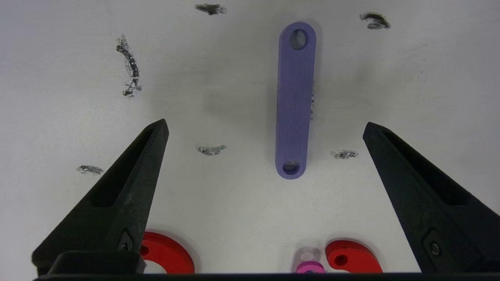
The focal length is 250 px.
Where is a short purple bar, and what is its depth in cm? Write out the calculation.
Location: (295, 101)
Opposite edges: (291, 179), (298, 22)
Size in the image = √((298 − 291)² + (179 − 22)²) = 157 px
Real size ≈ 8.8 cm
Depth = focal length × real size ÷ size in the image = 250 × 8.8 ÷ 157 = 14.0 cm
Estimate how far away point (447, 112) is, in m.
0.15
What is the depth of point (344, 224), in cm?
17.4
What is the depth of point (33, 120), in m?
0.15
